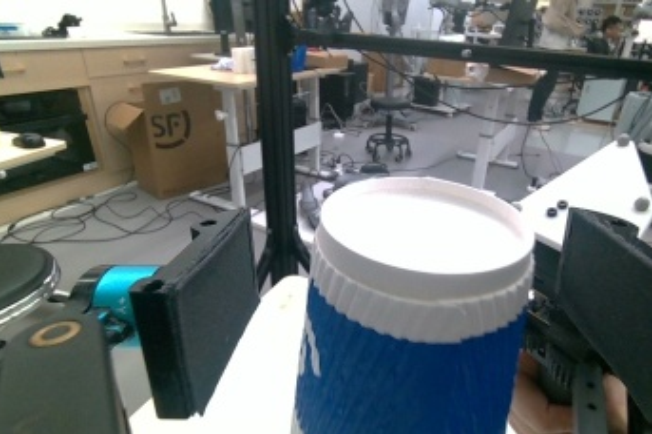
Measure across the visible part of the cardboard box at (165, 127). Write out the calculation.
Actual size: about 63.7 cm
Opposite edges: (158, 82), (177, 192)
Apparent size = sqrt((177 - 158)^2 + (192 - 82)^2) = 112 px
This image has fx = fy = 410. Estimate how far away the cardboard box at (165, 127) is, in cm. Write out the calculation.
Distance = focal length * actual size / apparent size = 410 * 63.7 / 112 = 233.2 cm
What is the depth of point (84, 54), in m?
2.23
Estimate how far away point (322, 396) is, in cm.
8.2
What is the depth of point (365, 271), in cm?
7.3
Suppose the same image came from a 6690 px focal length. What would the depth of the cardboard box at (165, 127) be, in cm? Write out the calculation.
Distance = focal length * actual size / apparent size = 6690 * 63.7 / 112 = 3804.9 cm
